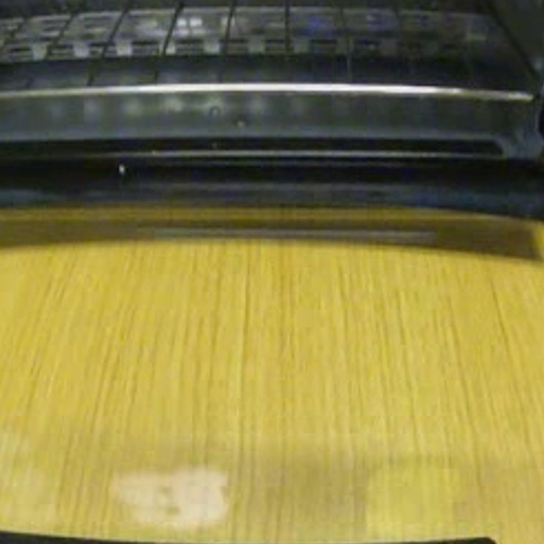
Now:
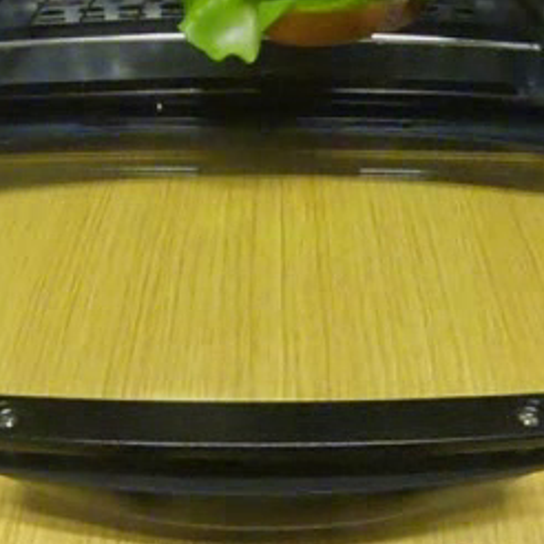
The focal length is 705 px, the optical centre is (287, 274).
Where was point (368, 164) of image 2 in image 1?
[340, 228]
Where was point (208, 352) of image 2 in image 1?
[167, 443]
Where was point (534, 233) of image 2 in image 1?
[509, 307]
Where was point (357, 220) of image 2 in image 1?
[325, 292]
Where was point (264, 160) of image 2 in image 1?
[233, 219]
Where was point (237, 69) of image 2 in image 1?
[206, 128]
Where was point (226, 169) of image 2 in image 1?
[194, 232]
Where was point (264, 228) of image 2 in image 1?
[228, 302]
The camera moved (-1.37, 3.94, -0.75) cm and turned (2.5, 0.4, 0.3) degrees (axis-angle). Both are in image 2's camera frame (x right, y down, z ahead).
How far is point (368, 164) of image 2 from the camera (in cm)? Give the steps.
Same point in image 1: (340, 228)
Lens distortion: too large to triangulate
Estimated depth ≈ 27.4 cm
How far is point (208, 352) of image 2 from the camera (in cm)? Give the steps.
Same point in image 1: (167, 443)
Lens distortion: too large to triangulate
Estimated depth ≈ 20.5 cm
